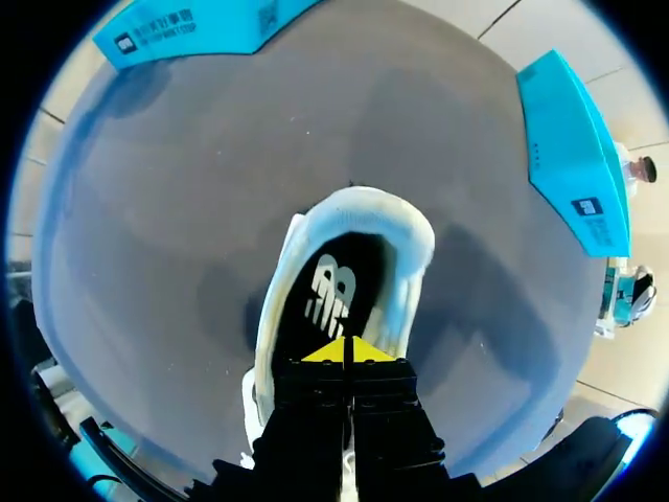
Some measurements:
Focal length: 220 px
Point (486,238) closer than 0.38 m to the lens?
yep
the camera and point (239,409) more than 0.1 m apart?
yep
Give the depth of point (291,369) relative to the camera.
About 0.073 m from the camera.
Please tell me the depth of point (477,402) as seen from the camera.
Roughly 0.225 m from the viewpoint.
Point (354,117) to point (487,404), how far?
Just about 0.417 m.
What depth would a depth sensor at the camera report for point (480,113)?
That's 0.213 m.
